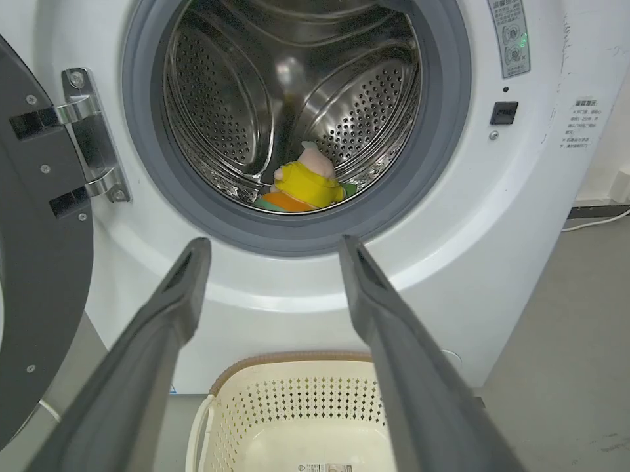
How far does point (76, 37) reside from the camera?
25.7 centimetres

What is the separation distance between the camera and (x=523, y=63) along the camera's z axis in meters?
0.30

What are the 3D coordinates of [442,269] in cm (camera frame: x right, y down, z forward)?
(15.3, 4.1, 40.6)

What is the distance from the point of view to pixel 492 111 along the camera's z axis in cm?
32.4

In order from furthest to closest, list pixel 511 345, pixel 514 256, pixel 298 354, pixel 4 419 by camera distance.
pixel 511 345 → pixel 298 354 → pixel 514 256 → pixel 4 419

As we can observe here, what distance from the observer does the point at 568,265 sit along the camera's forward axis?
86.5cm

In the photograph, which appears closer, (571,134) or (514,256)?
(571,134)

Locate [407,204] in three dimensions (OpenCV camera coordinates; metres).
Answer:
(0.102, -0.035, 0.373)

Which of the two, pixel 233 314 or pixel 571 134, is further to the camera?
pixel 233 314

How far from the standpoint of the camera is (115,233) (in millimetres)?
358

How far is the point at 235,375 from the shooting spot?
0.45 meters

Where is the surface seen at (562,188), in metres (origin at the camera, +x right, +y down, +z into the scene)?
(0.259, -0.050, 0.354)

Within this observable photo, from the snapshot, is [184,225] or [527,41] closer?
[527,41]

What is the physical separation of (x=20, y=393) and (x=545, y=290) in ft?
3.18

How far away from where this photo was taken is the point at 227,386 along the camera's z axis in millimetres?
445

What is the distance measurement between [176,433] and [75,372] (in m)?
0.27

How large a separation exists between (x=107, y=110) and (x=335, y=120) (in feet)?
1.25

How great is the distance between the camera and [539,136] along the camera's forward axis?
32.8 cm

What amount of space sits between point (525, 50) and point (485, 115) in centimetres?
6.2

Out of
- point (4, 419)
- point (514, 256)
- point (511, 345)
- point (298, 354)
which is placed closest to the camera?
point (4, 419)

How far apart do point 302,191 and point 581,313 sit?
68.2 cm

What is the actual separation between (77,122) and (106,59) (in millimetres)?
72

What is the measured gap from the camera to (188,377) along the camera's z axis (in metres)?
0.51
